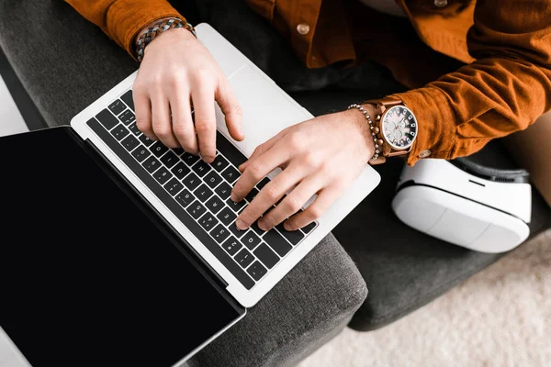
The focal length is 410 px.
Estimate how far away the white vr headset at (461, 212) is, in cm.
83.0
